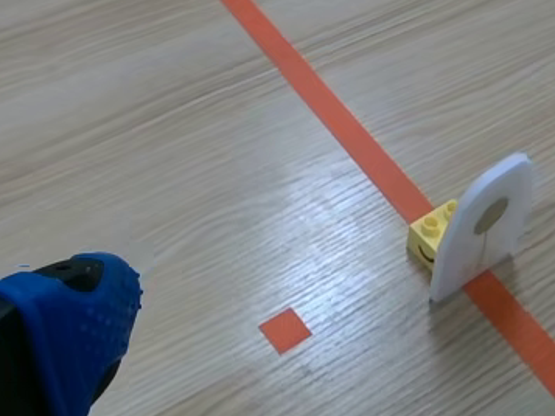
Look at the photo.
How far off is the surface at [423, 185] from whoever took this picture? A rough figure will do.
around 35 cm

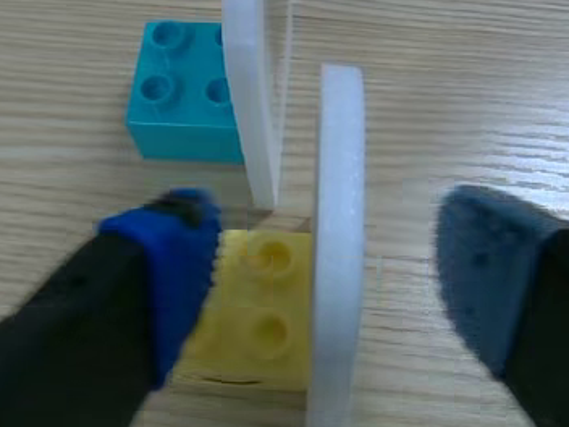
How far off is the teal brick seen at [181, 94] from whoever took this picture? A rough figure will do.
around 16 cm

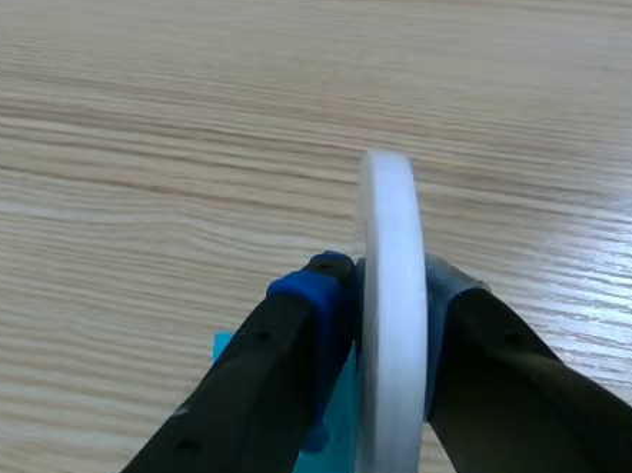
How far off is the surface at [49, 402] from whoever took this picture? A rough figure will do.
around 16 cm

